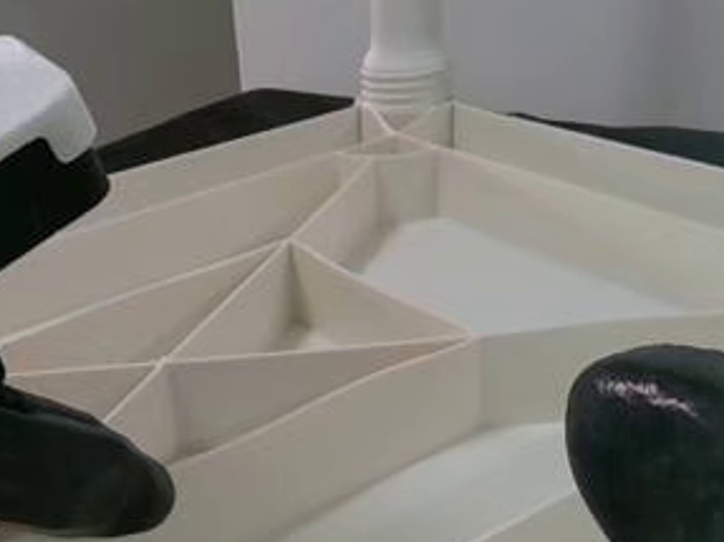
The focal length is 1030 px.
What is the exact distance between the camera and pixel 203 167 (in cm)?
46.5

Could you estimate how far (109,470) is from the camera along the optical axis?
22.0cm

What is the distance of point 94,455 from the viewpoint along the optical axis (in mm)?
218

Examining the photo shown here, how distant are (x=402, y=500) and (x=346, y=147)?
0.911 ft

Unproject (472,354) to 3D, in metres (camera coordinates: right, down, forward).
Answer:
(0.031, 0.024, 0.300)

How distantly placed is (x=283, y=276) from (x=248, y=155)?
0.124m

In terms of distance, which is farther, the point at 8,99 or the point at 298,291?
the point at 298,291

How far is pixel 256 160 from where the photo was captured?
19.25 inches

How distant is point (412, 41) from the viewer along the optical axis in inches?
20.71

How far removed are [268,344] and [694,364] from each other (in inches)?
11.14

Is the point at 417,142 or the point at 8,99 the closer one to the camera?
the point at 8,99

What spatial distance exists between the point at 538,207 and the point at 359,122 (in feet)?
0.408

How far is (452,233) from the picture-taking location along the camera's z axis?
48.6 centimetres

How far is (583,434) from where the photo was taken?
0.101 m

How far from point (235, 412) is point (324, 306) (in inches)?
3.30

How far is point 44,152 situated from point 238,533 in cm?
12.4

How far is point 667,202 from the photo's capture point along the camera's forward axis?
0.405 m

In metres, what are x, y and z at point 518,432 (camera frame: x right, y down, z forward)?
(0.044, 0.046, 0.302)

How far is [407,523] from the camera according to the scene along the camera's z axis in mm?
267

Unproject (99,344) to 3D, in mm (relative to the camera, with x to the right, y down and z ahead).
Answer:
(-93, 26, 353)
